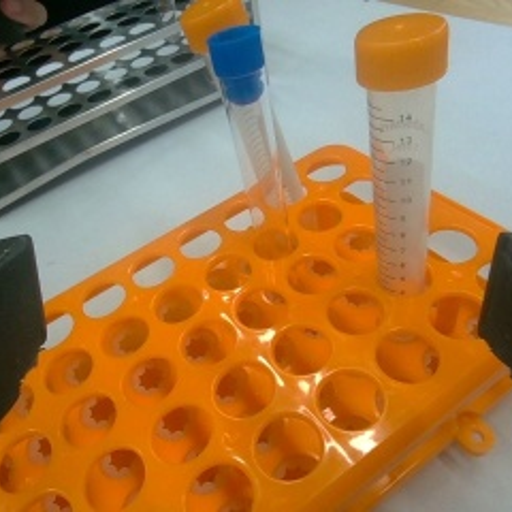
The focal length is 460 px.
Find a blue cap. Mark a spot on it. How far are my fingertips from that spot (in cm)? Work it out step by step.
Where the fingertips would meet: at (264, 291), depth ≈ 11.2 cm
Blue cap: at (235, 43), depth ≈ 13.1 cm
Forward = object depth − fingertip depth = 13.1 − 11.2 = 1.9 cm
Right of the fingertips ≈ -0.6 cm
Down from the fingertips ≈ -6.9 cm
Total distance = √(forward² + right² + down²) = √(1.9² + (-0.6)² + (-6.9)²) = 7.2 cm
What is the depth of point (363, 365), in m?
0.140
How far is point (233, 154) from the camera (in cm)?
32.0
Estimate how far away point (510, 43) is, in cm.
34.8
